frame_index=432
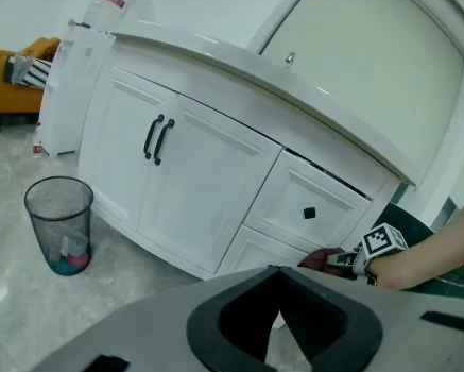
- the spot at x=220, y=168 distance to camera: 403 millimeters
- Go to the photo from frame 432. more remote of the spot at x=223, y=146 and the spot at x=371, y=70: The spot at x=371, y=70
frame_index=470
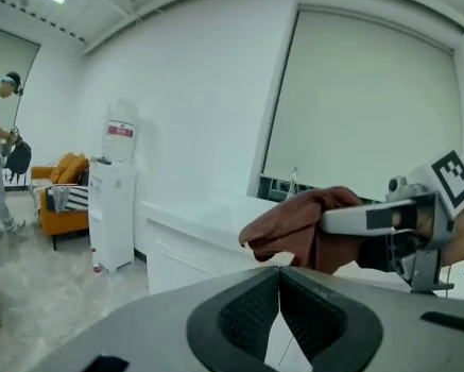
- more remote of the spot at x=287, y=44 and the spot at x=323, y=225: The spot at x=287, y=44
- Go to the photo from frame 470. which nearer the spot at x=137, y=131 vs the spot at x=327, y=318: The spot at x=327, y=318
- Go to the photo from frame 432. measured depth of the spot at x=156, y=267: 646 millimeters
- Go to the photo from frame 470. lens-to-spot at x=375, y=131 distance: 770 millimeters
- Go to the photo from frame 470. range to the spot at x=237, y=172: 982 millimeters
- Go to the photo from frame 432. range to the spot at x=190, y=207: 454 millimeters
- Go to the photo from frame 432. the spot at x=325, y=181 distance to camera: 345 millimeters
